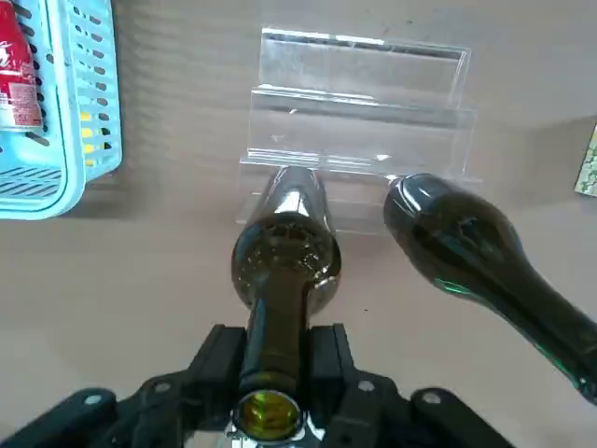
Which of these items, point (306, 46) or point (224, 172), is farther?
point (224, 172)

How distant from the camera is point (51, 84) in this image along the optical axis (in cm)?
52.5

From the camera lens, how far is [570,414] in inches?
27.62

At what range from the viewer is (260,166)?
56.2cm

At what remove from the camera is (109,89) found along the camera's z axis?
0.498 metres

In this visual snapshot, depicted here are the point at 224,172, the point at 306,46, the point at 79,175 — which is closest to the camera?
the point at 79,175

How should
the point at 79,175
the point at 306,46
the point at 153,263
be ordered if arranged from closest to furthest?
the point at 79,175, the point at 306,46, the point at 153,263

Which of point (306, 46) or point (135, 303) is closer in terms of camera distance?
point (306, 46)

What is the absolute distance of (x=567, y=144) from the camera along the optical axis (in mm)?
551

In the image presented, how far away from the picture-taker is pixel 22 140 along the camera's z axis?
0.545m

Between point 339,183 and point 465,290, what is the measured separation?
1.105 feet

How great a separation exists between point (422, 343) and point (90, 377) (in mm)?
623

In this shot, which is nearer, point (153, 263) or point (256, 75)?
point (256, 75)

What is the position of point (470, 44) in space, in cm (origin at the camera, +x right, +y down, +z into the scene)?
(24.2, -26.3, 51.1)

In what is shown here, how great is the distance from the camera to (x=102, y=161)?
49.5 cm

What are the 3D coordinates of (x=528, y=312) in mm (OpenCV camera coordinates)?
(130, 48, 205)

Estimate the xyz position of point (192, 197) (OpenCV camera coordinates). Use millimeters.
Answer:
(-174, -49, 576)

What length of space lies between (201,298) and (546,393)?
675 mm

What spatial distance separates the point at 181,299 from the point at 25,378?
35.5 centimetres

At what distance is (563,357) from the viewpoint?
176mm

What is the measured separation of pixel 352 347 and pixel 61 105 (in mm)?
565

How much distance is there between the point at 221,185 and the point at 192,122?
103 mm

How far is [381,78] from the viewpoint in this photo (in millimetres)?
525
